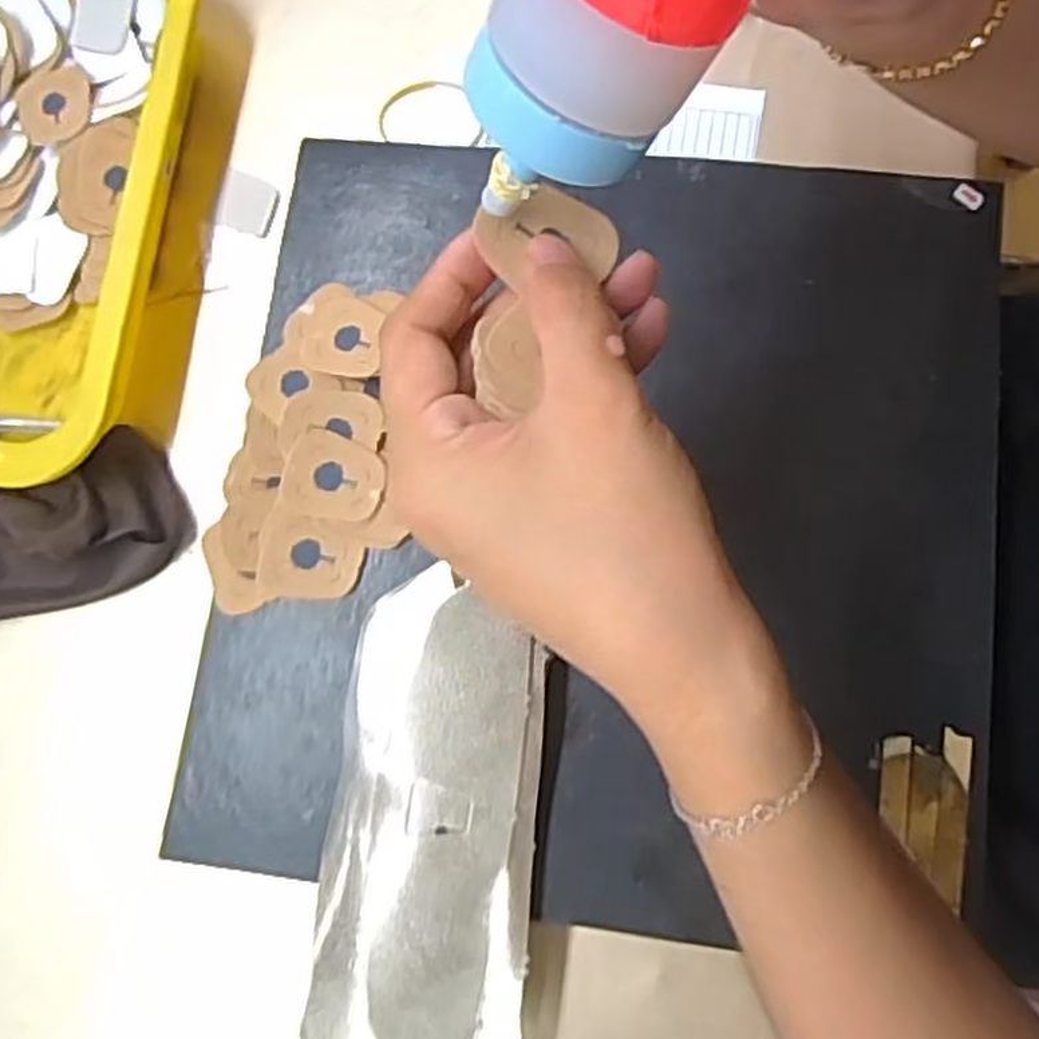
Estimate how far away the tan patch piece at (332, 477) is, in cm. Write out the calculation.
Edges: (280, 478), (385, 478)
Actual span ~ 4.2 cm
Span in pixels = 385 - 280 = 105 px
Focal length ~ 920 px
Distance = focal length * actual span / span in pixels = 920 * 4.2 / 105 = 36.8 cm
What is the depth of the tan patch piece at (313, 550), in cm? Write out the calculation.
Edges: (257, 556), (367, 556)
Actual span ~ 4.3 cm
Span in pixels = 367 - 257 = 110 px
Distance = focal length * actual span / span in pixels = 920 * 4.3 / 110 = 36.0 cm
